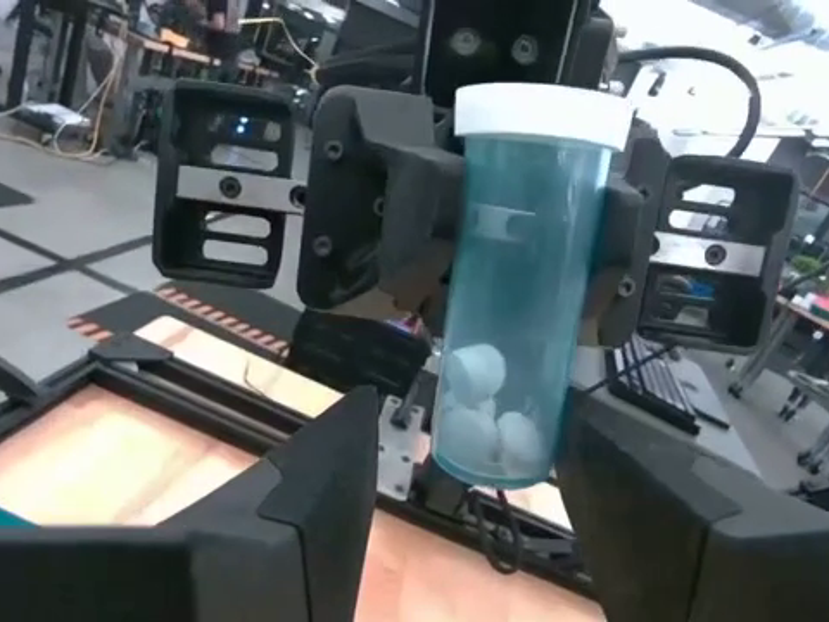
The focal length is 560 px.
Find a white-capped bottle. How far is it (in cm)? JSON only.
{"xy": [517, 284], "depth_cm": 8.6}
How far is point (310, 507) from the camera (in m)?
0.063
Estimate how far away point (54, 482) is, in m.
0.426
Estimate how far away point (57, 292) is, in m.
2.166
